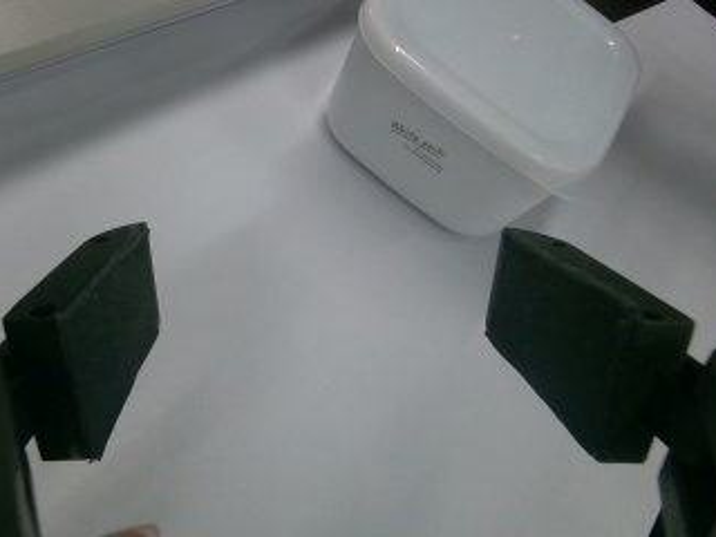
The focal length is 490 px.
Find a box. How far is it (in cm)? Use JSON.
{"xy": [475, 115], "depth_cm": 17.7}
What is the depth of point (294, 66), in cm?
25.5
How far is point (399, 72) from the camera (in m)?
0.181
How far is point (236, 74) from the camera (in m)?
0.241
